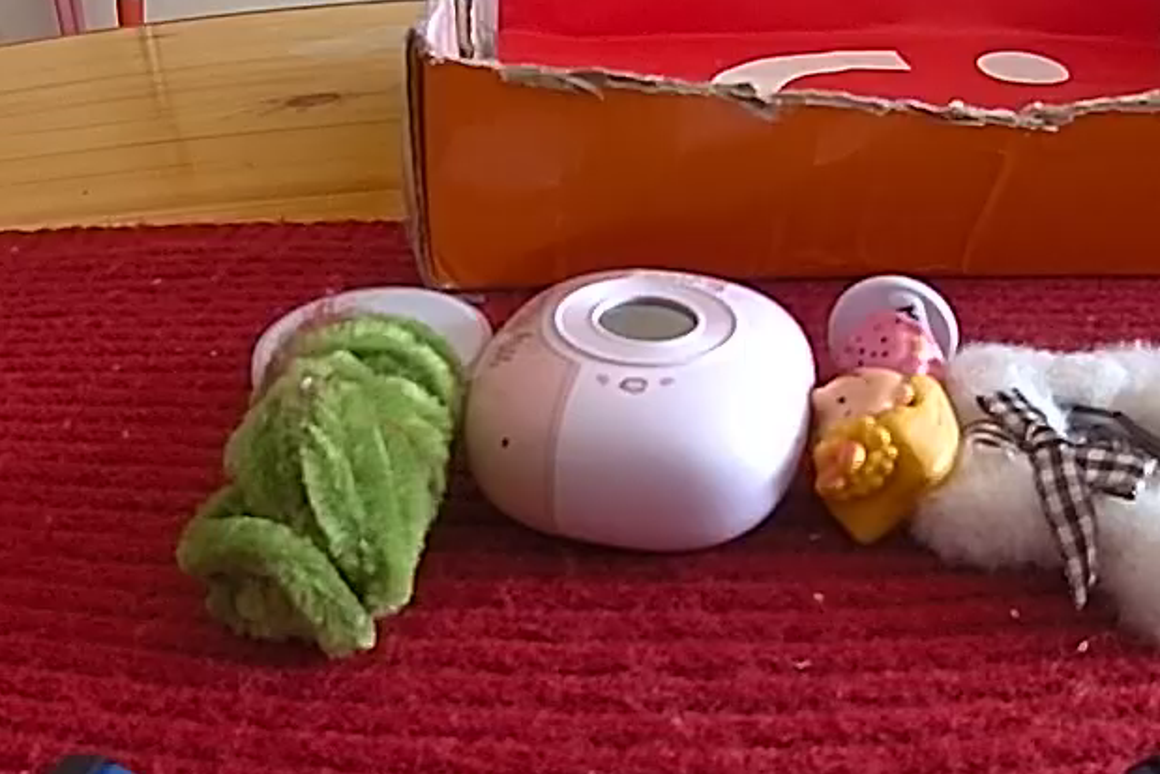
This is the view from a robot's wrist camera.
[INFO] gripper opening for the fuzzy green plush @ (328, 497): 1 inch
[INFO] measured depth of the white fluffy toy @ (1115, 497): 5 inches
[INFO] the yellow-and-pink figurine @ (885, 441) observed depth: 6 inches
